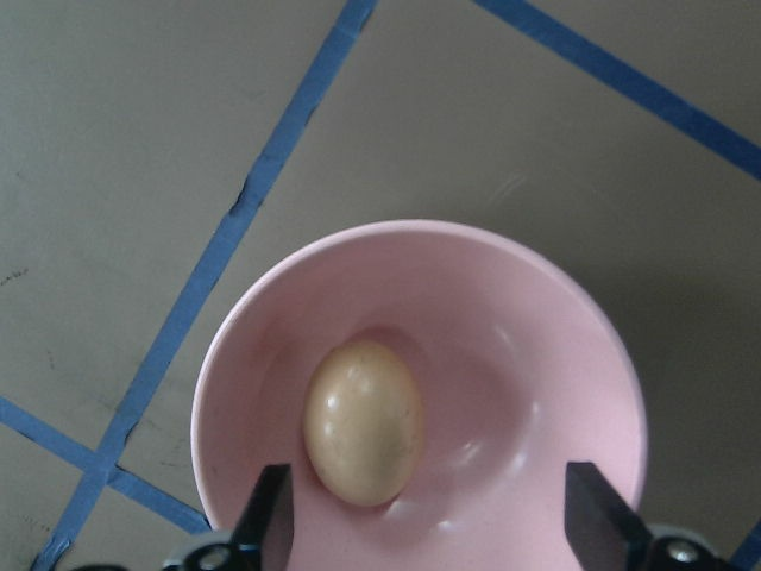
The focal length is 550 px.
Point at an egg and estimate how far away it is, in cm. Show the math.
Pixel: (363, 405)
Edges: (363, 340), (363, 506)
Apparent size = 506 − 340 = 166 px
Real size ≈ 5.7 cm
Depth = focal length × real size / apparent size = 550 × 5.7 / 166 = 18.9 cm
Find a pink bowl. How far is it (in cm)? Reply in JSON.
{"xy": [529, 387], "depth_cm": 19.9}
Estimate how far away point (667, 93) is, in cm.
19.7
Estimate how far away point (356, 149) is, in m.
0.207
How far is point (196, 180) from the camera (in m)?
0.212
